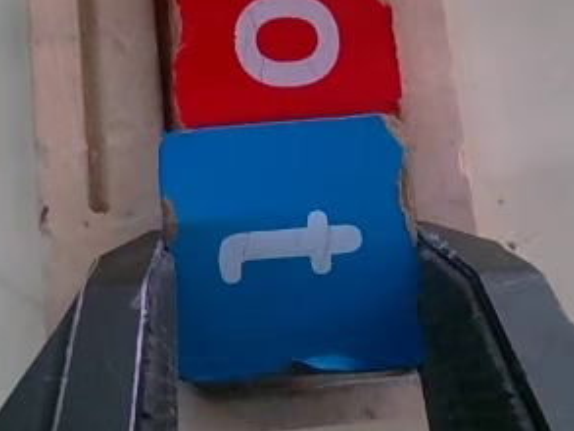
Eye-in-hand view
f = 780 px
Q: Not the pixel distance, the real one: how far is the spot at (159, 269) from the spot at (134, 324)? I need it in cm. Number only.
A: 1.5
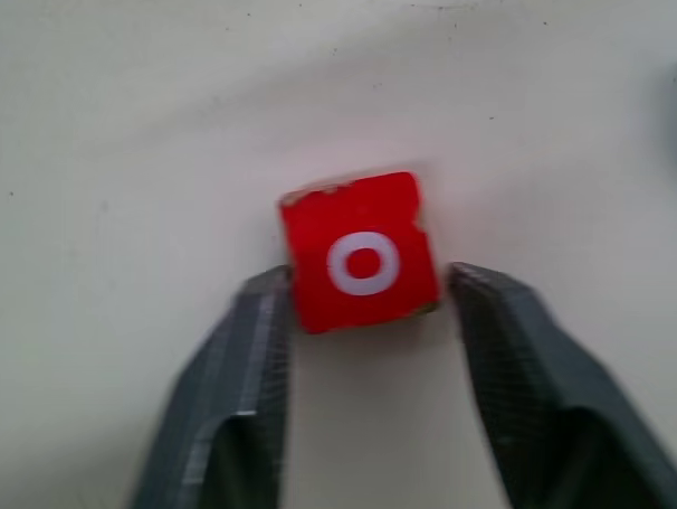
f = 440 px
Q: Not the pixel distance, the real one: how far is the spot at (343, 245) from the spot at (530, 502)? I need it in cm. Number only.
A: 5.5
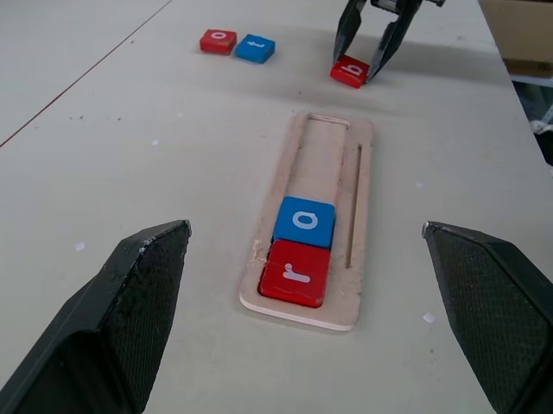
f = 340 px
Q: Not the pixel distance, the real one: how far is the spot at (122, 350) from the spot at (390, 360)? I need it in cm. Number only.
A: 13.1
